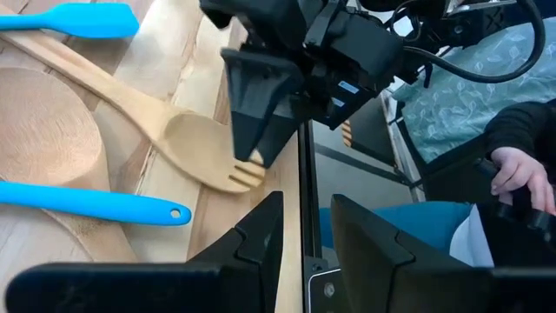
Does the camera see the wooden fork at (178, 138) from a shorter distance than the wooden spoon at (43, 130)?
No.
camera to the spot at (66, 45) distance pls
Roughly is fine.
0.22 m.
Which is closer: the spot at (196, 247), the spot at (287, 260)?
The spot at (196, 247).
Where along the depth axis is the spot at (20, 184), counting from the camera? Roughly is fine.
0.15 m.
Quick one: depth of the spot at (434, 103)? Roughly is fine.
2.00 m.
